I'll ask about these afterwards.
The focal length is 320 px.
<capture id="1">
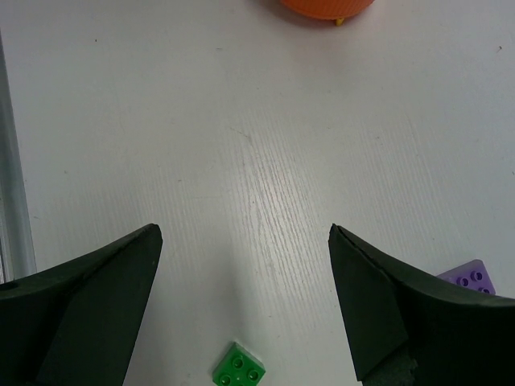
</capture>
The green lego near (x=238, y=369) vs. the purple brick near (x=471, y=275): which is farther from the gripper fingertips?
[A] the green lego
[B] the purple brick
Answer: B
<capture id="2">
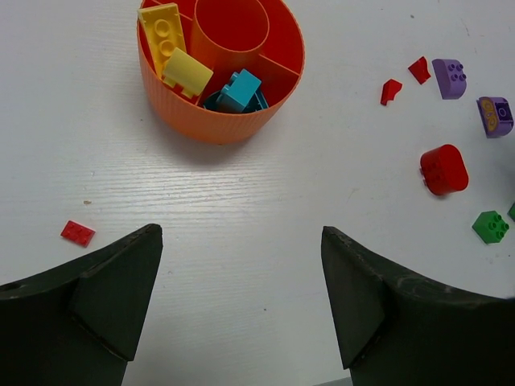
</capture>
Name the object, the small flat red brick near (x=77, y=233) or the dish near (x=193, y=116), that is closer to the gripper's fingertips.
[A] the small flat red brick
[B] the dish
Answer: B
